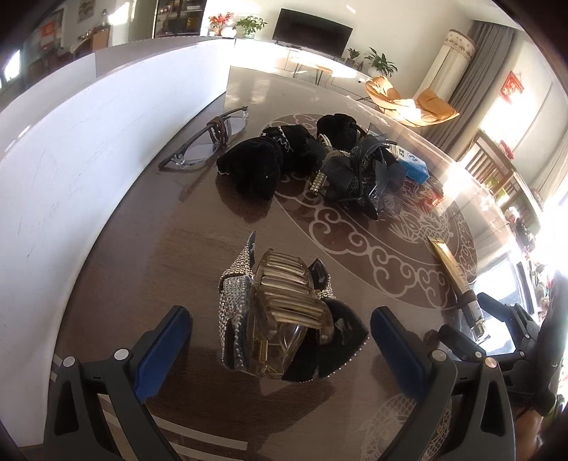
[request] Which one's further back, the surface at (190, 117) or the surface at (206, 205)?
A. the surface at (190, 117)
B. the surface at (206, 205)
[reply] A.
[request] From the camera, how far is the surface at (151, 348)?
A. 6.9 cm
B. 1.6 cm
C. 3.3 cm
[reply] A.
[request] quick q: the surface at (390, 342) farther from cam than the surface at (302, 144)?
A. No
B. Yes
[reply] A.
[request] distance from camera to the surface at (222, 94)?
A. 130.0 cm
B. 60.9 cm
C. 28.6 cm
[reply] C.
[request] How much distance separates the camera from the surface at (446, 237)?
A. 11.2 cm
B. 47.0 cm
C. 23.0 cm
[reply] C.
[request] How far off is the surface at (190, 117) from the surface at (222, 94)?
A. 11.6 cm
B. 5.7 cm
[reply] A.
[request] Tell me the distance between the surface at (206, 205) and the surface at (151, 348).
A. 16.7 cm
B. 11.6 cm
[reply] B.
